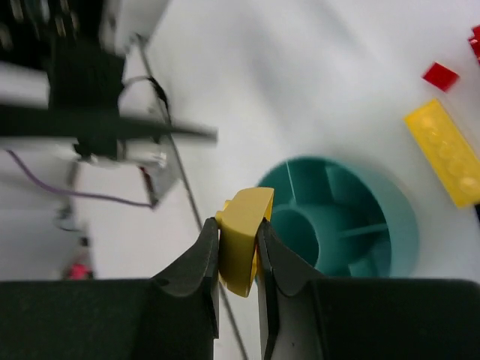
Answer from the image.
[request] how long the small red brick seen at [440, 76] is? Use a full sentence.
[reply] Along its longest axis, the small red brick seen at [440, 76] measures 2.5 cm.
